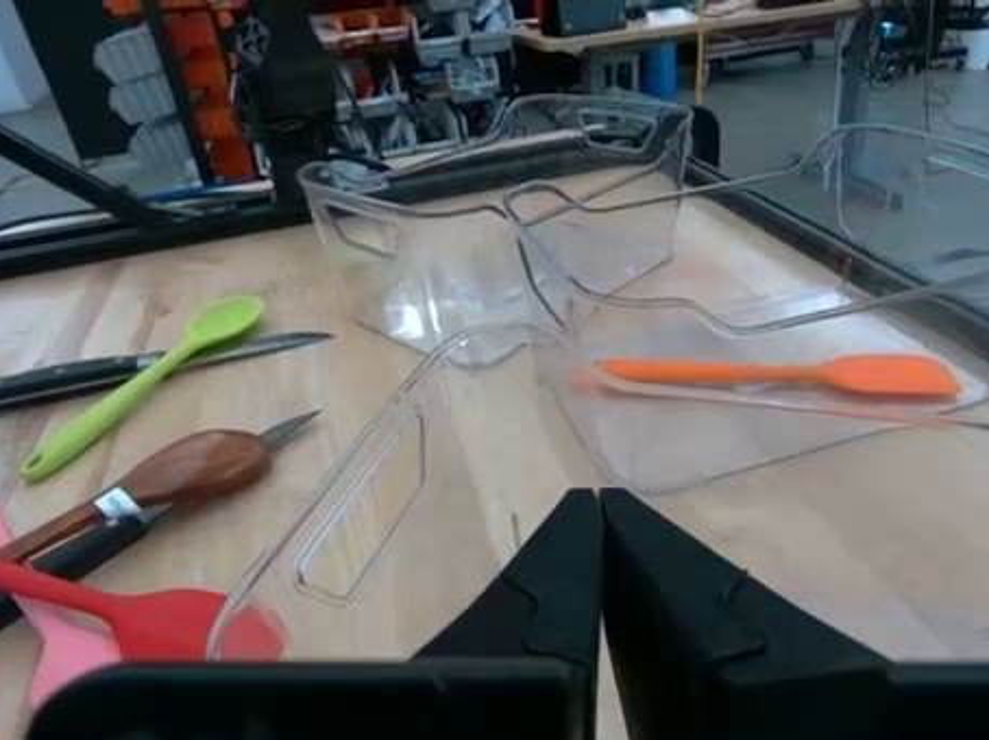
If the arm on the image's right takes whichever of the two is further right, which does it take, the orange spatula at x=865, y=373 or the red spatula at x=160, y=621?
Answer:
The orange spatula
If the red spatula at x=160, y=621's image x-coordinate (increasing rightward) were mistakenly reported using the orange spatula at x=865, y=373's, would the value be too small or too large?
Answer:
Too large
